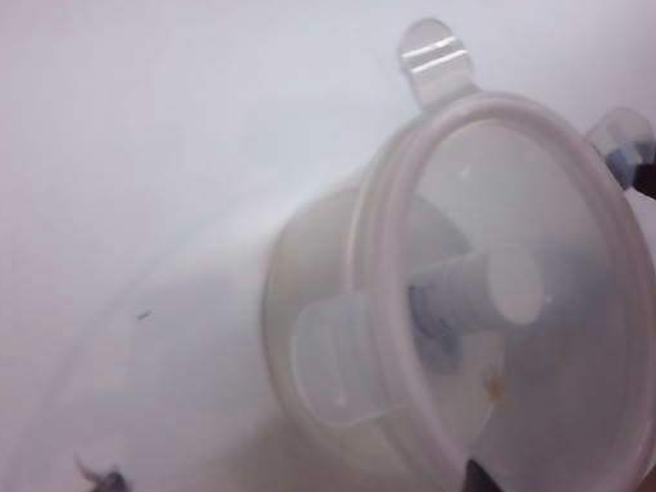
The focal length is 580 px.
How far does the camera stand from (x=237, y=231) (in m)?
0.236

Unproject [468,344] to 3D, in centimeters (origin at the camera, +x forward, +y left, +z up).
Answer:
(26.4, -6.4, -4.5)

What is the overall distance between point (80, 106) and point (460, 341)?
0.183m

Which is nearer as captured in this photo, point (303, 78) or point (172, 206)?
point (172, 206)

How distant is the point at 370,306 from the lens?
164 millimetres

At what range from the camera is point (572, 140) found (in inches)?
9.31

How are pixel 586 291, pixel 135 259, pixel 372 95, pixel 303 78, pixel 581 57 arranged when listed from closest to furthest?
1. pixel 135 259
2. pixel 586 291
3. pixel 303 78
4. pixel 372 95
5. pixel 581 57

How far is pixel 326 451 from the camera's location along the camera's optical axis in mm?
236

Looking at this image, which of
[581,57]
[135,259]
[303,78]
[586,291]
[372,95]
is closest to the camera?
[135,259]

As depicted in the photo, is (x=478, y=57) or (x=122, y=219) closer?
(x=122, y=219)

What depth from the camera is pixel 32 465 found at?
180 millimetres

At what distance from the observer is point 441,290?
0.241m

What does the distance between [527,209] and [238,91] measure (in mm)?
134

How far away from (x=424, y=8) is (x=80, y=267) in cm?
23.9

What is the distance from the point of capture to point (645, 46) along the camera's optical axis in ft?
1.608

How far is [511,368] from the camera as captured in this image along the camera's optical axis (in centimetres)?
25.5

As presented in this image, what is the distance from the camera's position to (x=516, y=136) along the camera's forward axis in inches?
8.98

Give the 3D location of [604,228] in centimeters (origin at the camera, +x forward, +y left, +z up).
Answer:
(24.9, -12.0, 0.8)

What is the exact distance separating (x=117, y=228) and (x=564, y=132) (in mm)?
176

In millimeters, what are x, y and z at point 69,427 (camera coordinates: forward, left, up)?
(188, 82, -58)

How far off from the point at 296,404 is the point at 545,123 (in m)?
0.149

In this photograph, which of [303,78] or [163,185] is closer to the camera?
[163,185]

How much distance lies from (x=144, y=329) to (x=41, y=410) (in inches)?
1.56
